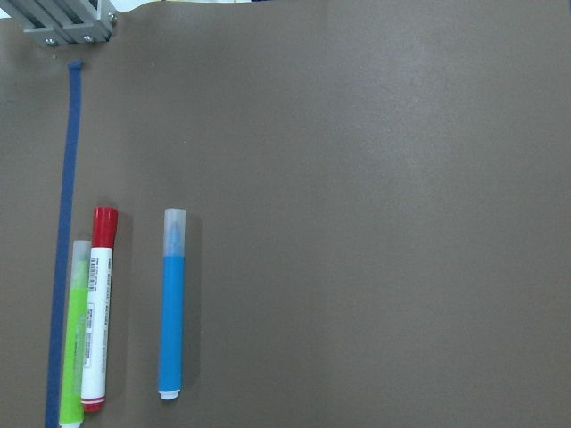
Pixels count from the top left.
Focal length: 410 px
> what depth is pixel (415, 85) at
It's roughly 318 millimetres from the lens.
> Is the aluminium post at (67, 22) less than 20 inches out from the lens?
yes
